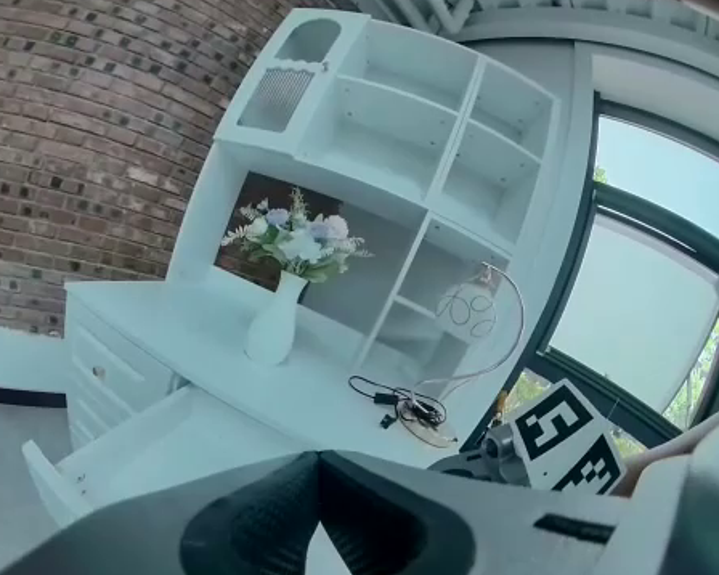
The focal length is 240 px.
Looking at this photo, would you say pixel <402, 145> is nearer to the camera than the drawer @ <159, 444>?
no
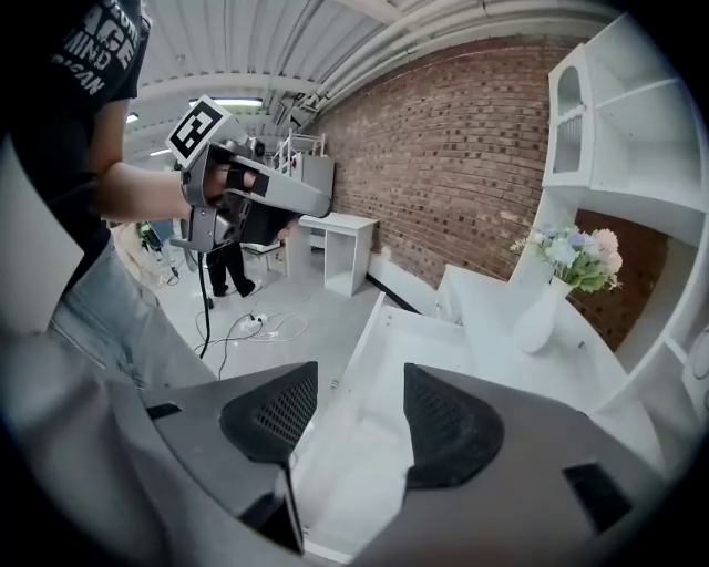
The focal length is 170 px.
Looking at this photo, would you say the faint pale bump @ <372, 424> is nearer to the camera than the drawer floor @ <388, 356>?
yes
